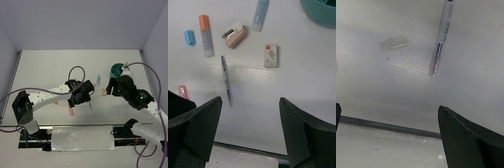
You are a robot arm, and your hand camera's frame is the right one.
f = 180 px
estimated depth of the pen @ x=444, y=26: 0.225 m
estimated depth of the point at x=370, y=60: 0.231 m
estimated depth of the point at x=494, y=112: 0.336 m
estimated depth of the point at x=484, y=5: 0.230 m
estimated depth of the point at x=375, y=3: 0.198 m
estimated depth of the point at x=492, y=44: 0.261 m
